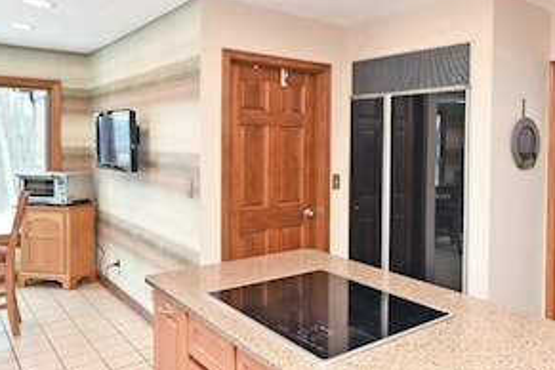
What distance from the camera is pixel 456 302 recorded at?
176 cm

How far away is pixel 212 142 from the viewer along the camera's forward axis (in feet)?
11.3

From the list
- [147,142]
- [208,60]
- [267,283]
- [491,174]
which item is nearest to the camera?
[267,283]

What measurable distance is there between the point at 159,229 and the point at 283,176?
1.04m

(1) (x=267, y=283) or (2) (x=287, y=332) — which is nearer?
(2) (x=287, y=332)

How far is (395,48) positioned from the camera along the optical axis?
11.0ft

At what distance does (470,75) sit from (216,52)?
171 centimetres

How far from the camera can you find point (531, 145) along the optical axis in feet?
9.57

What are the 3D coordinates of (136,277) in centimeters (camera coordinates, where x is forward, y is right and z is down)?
(462, -110, 76)

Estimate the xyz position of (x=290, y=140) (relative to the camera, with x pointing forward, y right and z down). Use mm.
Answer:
(3907, 147, -370)

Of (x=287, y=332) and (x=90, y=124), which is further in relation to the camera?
(x=90, y=124)

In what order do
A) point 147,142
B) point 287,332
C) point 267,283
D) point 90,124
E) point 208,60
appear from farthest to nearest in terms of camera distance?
point 90,124
point 147,142
point 208,60
point 267,283
point 287,332

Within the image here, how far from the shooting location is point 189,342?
78.1 inches

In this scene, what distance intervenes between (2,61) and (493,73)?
16.4 feet

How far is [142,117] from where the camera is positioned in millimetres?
4443

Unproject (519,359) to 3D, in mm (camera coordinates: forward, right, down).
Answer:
(1249, 678, 491)

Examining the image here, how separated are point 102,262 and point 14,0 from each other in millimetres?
2675

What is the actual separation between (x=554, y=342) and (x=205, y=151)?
8.43 ft

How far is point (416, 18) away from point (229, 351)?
2516mm

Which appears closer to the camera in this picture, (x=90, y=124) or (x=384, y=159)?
(x=384, y=159)

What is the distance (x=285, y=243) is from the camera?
3.91 meters

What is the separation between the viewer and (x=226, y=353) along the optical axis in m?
1.71

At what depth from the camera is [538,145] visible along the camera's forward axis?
2.98 metres
